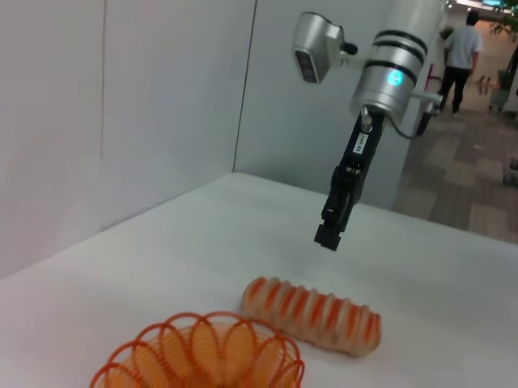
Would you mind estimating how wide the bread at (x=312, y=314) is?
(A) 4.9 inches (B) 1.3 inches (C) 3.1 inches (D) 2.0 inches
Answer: D
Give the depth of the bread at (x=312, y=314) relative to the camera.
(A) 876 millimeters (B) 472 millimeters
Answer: B
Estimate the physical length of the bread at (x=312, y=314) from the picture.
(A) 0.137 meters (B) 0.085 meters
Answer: A
